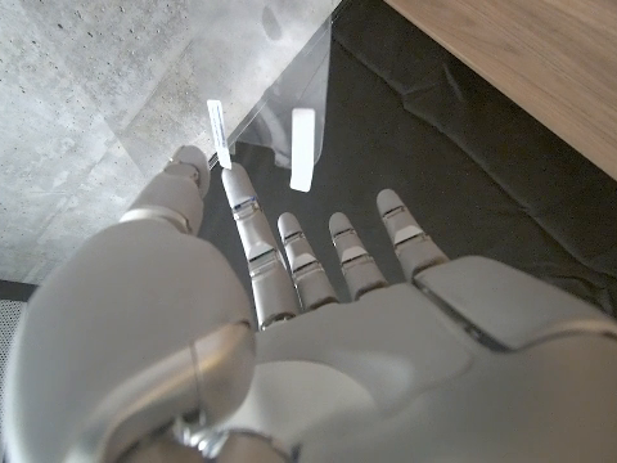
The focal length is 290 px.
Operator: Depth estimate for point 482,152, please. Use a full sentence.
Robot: The camera is separated from point 482,152 by 0.482 m.
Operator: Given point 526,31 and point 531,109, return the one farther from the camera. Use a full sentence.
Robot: Ranking point 526,31 and point 531,109 by depth, the farther comes out as point 531,109.
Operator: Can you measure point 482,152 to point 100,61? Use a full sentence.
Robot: distance from point 482,152 to point 100,61 is roughly 0.894 m
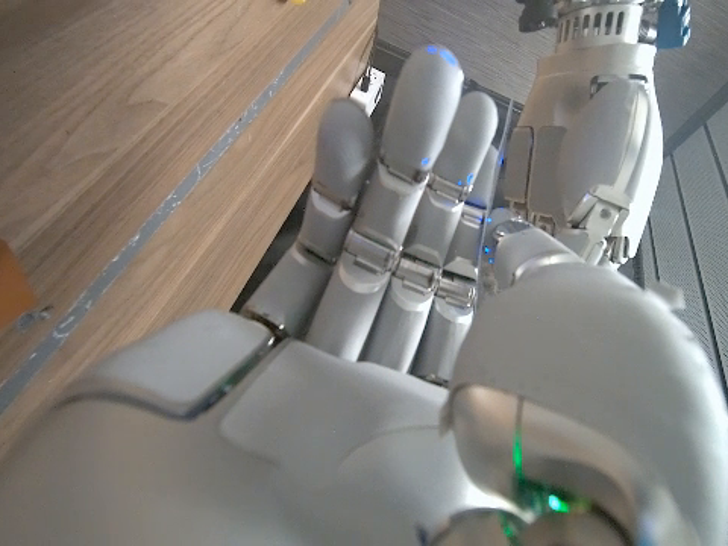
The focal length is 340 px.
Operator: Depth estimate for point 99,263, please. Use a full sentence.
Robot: The camera is separated from point 99,263 by 0.314 m.
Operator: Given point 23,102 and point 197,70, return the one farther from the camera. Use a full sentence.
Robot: Ranking point 23,102 and point 197,70 by depth, the farther comes out as point 197,70.
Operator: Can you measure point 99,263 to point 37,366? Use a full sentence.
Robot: distance from point 99,263 to point 37,366 is roughly 0.081 m
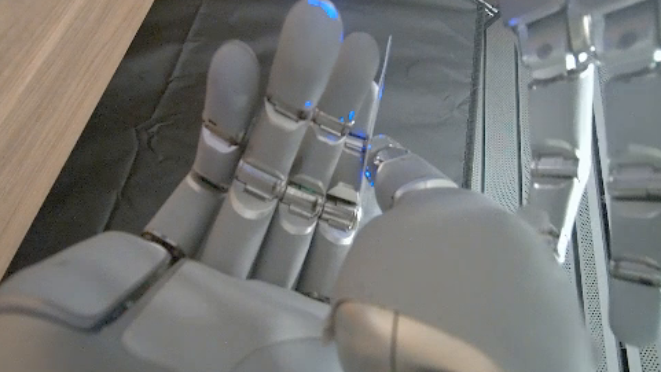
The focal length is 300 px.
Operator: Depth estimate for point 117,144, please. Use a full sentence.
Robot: The camera is separated from point 117,144 by 0.502 m.
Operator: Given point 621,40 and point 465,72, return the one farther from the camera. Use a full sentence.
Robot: Ranking point 621,40 and point 465,72 by depth, the farther comes out as point 465,72.
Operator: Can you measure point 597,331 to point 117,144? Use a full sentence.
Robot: distance from point 597,331 to point 117,144 is roughly 1.485 m
